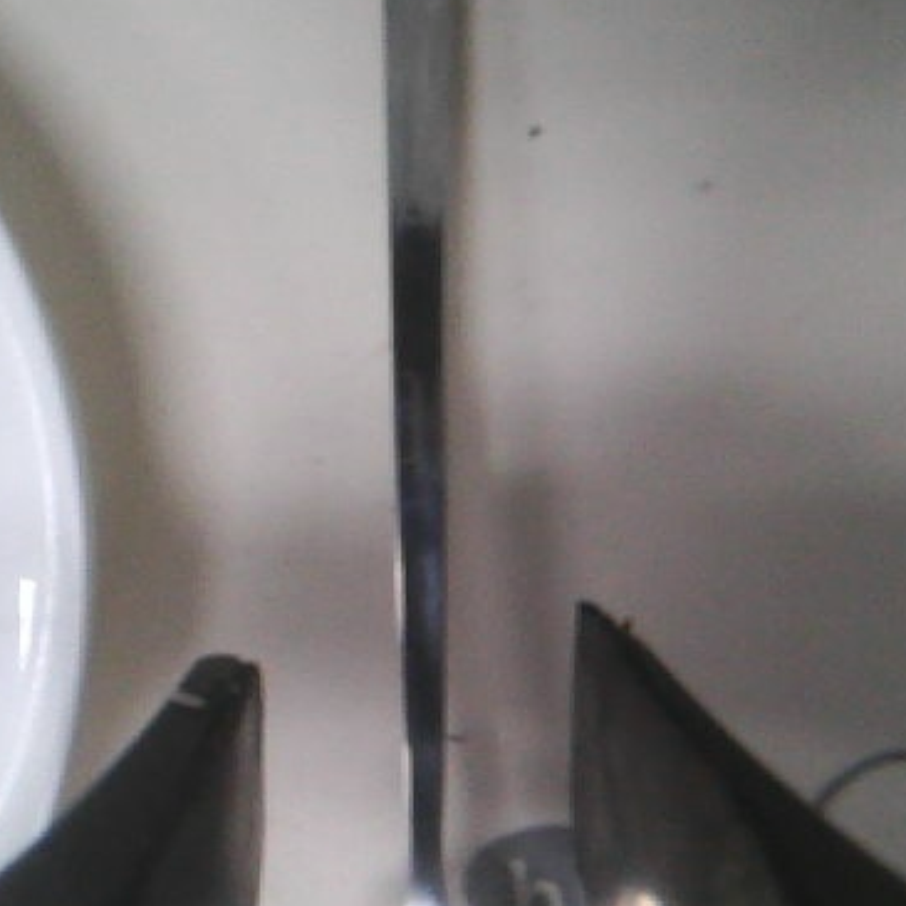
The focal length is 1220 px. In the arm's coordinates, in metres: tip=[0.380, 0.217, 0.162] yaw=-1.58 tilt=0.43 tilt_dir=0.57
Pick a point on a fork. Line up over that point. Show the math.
Fork: pixel (414, 464)
Where the gripper would land: (507, 652)
Gap right in the image ≈ -0.011 m
Gap up in the image ≈ 0.024 m
Image right, in the arm's axes = (cos(yaw), sin(yaw)) = (cos(-1.58), sin(-1.58)) = (-0.009, -1.000)
Image up, in the arm's axes = (-sin(yaw), cos(yaw)) = (1.000, -0.009)
Move = gap right * image right + gap up * image up = -0.011 * (-0.009, -1.000) + 0.024 * (1.000, -0.009) = (0.024, 0.011) m
Goal = tip + move = (0.380, 0.217) + (0.024, 0.011) = (0.404, 0.228) m
Length of the move = sqrt(0.024^2 + 0.011^2) = 0.026 m
Lined up before moving (within 0.02 m)? 0.026 >= 0.02, so no
